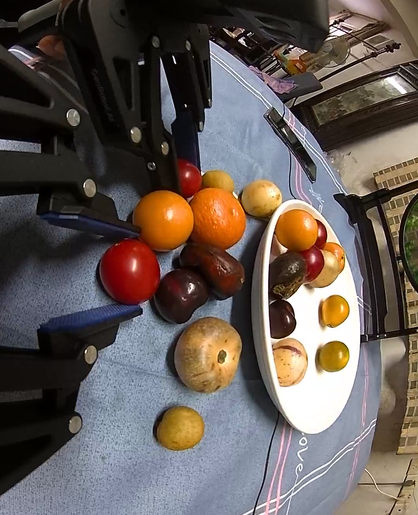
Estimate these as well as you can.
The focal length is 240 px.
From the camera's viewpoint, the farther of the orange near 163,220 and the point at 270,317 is the point at 270,317.
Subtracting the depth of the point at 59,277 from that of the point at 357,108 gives 40.8 in.
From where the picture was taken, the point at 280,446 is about 6.6 in away.
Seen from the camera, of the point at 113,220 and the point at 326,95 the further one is the point at 326,95.
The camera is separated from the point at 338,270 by 9.3 in.
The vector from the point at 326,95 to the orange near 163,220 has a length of 81.2 in.
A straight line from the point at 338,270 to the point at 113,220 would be 9.3 in long.
